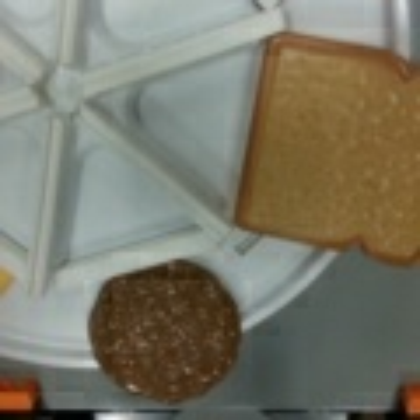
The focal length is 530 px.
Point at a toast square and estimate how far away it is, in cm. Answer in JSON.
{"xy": [327, 148], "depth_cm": 21.1}
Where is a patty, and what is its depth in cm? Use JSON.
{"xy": [166, 330], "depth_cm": 25.5}
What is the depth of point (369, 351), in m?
0.360
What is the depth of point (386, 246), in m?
0.220
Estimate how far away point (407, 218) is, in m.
0.215
